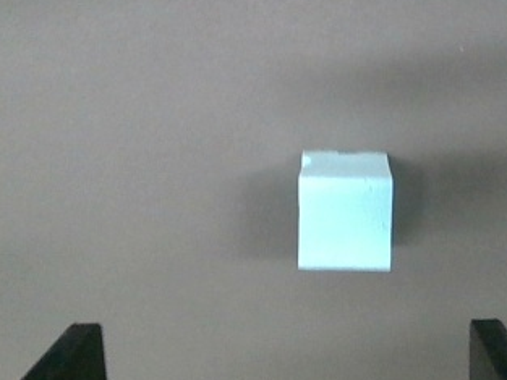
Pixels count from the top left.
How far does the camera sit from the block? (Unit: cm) ~37.9 cm
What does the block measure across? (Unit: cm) ~5.6 cm
